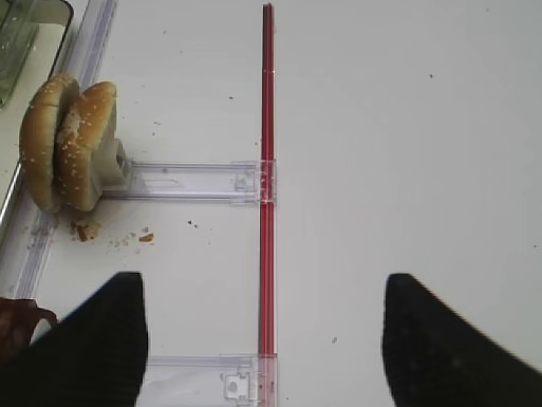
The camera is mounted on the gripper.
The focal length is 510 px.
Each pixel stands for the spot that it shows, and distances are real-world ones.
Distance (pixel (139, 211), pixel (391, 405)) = 21.7 cm.
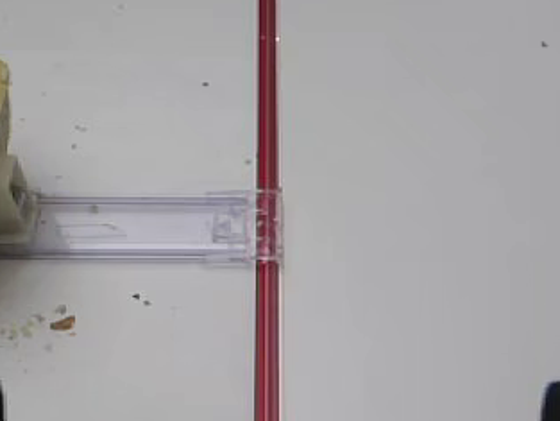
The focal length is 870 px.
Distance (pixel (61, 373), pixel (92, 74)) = 17.4 cm.
